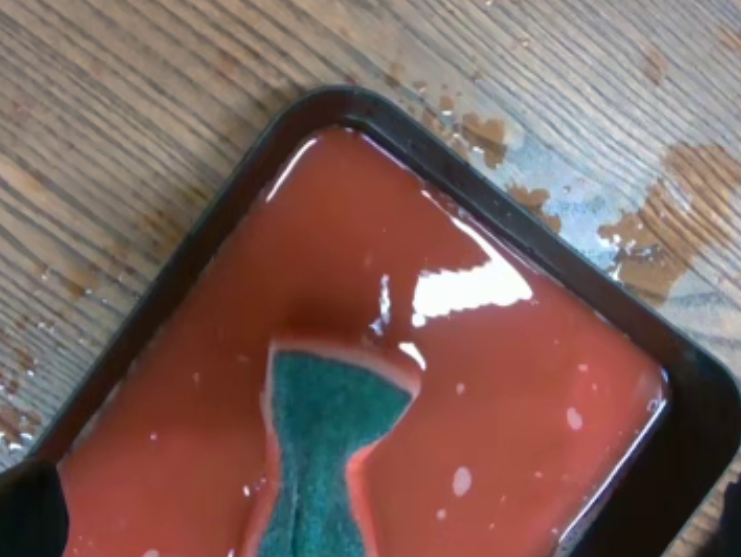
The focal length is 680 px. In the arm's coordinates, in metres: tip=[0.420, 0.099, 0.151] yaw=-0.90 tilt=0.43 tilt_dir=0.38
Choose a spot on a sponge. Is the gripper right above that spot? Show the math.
Sponge: at (340, 390)
Where the gripper would land: (336, 328)
Gap right in the image: about 0.000 m
Gap up in the image: about -0.016 m
Image right, in the arm's axes = (cos(yaw), sin(yaw)) = (cos(-0.90), sin(-0.90)) = (0.622, -0.783)
Image up, in the arm's axes = (-sin(yaw), cos(yaw)) = (0.783, 0.622)
Move = gap right * image right + gap up * image up = 0.000 * (0.622, -0.783) + (-0.016) * (0.783, 0.622) = (-0.013, -0.010) m
Goal = tip + move = (0.420, 0.099) + (-0.013, -0.010) = (0.407, 0.089) m
Length of the move = sqrt((-0.013)^2 + (-0.010)^2) = 0.016 m
Lined up (within 0.02 m)? 0.016 < 0.02, so yes
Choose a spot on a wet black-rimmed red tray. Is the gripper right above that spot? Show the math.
Wet black-rimmed red tray: at (675, 468)
Where the gripper would land: (336, 328)
Gap right in the image: about 0.125 m
Gap up in the image: about -0.050 m
Image right, in the arm's axes = (cos(yaw), sin(yaw)) = (cos(-0.90), sin(-0.90)) = (0.622, -0.783)
Image up, in the arm's axes = (-sin(yaw), cos(yaw)) = (0.783, 0.622)
Move = gap right * image right + gap up * image up = 0.125 * (0.622, -0.783) + (-0.050) * (0.783, 0.622) = (0.039, -0.129) m
Goal = tip + move = (0.420, 0.099) + (0.039, -0.129) = (0.459, -0.030) m
Length of the move = sqrt(0.039^2 + (-0.129)^2) = 0.135 m
Lined up (within 0.02 m)? 0.135 >= 0.02, so no
